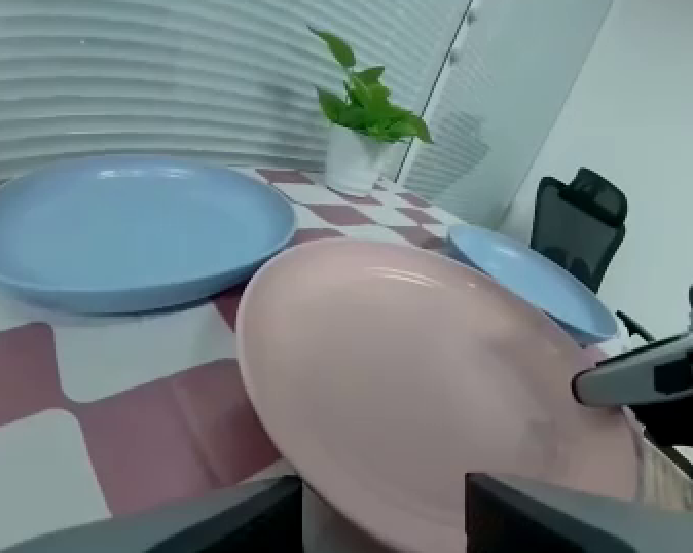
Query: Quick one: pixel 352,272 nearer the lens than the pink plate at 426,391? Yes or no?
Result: no
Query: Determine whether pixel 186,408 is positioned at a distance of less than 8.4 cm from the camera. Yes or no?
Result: no
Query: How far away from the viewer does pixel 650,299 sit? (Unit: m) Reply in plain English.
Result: In this image, the depth of pixel 650,299 is roughly 1.190 m.
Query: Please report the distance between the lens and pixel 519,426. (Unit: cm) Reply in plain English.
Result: The depth of pixel 519,426 is 16.3 cm.
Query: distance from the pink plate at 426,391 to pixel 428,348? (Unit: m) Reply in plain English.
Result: From the pink plate at 426,391 to pixel 428,348 it is 0.040 m.
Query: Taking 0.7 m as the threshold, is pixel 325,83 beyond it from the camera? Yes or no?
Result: no
